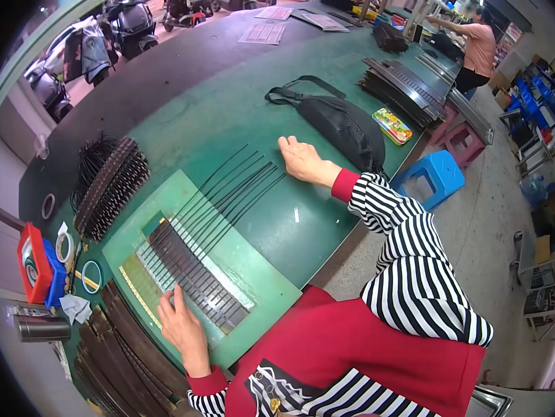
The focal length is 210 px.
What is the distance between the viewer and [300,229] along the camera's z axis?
0.445m

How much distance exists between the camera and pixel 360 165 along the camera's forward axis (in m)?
0.487

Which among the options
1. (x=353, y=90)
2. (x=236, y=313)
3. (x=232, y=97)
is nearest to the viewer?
(x=236, y=313)

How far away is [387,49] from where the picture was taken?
0.751 meters

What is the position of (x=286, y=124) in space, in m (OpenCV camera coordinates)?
(0.022, -0.224, 0.540)

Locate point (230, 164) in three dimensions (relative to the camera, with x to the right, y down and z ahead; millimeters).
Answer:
(-113, -105, 491)

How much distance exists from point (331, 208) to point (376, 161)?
16.7 cm

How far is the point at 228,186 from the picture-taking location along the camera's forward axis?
46.9cm

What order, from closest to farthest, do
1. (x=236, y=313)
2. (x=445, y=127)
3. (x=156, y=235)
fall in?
(x=236, y=313)
(x=156, y=235)
(x=445, y=127)

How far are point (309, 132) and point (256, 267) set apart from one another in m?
0.358

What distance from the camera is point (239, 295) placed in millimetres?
383

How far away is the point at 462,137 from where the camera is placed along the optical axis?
1439 mm

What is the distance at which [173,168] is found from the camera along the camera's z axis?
1.567ft

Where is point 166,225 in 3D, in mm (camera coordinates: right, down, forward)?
(-244, 37, 425)

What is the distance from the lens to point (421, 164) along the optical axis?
1.007 meters

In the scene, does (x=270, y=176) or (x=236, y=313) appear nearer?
(x=236, y=313)

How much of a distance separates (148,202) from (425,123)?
2.696 ft

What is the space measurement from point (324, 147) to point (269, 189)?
0.577ft

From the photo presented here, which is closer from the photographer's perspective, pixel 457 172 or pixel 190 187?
pixel 190 187

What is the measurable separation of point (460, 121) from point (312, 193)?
1.679 meters

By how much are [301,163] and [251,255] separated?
21.0 cm

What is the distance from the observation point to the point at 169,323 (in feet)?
0.983

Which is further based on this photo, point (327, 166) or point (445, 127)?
point (445, 127)
